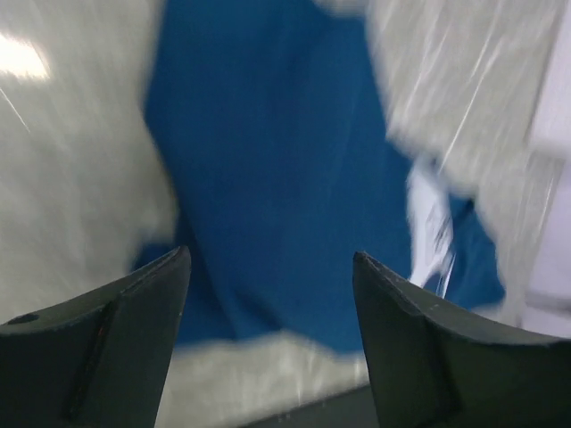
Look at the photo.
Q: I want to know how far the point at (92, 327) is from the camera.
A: The point at (92, 327) sits about 7.5 centimetres away.
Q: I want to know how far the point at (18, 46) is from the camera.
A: The point at (18, 46) sits about 18.6 centimetres away.
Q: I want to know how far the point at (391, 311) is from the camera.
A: The point at (391, 311) sits about 9.7 centimetres away.
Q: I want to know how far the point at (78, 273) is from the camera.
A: The point at (78, 273) sits about 22.8 centimetres away.
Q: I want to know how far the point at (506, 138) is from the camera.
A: The point at (506, 138) sits about 51.3 centimetres away.
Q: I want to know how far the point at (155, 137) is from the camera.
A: The point at (155, 137) sits about 23.3 centimetres away.
